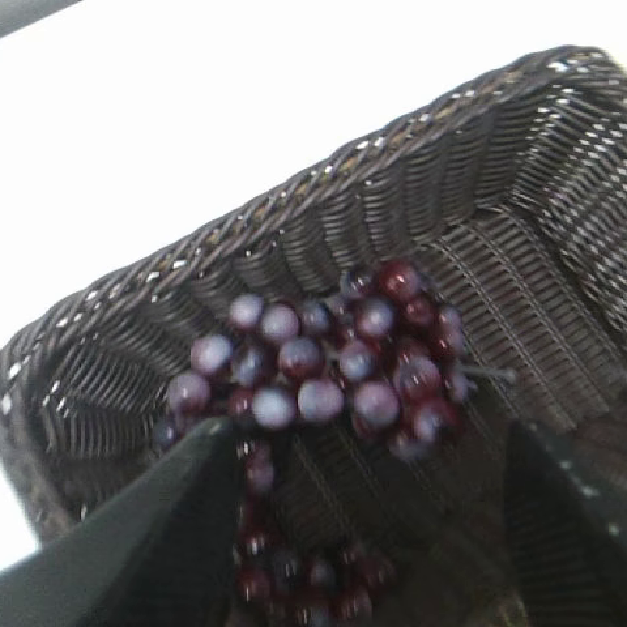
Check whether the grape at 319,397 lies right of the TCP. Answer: No
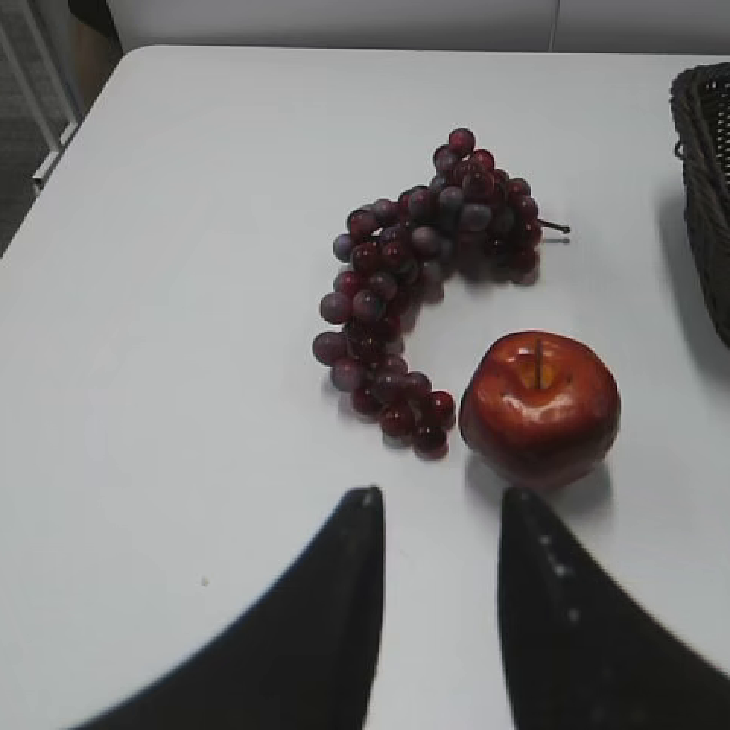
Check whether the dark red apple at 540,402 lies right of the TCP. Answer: Yes
